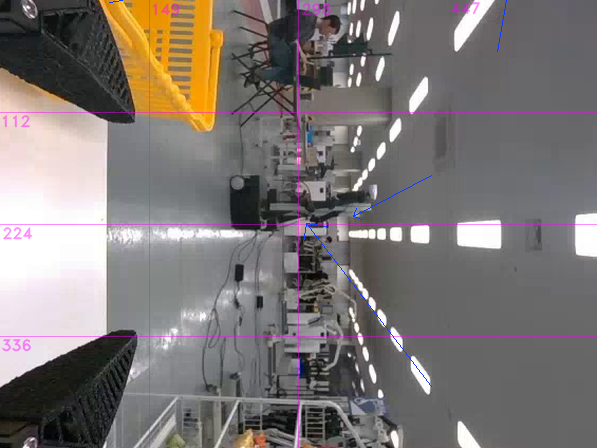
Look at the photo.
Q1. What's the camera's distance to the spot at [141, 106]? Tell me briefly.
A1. The depth at the spot at [141, 106] is 46 cm.

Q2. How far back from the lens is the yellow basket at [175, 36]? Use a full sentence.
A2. The photo places the yellow basket at [175, 36] at a depth of 52 cm.

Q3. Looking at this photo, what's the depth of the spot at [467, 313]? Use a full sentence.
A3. The z-distance from the camera to the spot at [467, 313] is 477 cm.

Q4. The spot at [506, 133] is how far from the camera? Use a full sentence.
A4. The camera sees the spot at [506, 133] at a depth of 379 cm.

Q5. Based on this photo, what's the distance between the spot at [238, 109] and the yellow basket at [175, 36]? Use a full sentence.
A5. The actual distance between the spot at [238, 109] and the yellow basket at [175, 36] is close to 438 cm.

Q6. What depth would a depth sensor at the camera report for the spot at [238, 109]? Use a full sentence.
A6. The distance between the lens and the spot at [238, 109] is 473 cm.

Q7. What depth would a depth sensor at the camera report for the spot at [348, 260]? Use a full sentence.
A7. From where the picture was taken, the spot at [348, 260] is about 957 cm away.

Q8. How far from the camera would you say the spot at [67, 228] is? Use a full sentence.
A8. The photo places the spot at [67, 228] at a depth of 54 cm.

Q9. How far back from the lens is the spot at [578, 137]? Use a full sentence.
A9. The spot at [578, 137] has a depth from the camera of 276 cm.

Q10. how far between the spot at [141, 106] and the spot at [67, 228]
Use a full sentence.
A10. The distance from the spot at [141, 106] to the spot at [67, 228] is 21 cm.

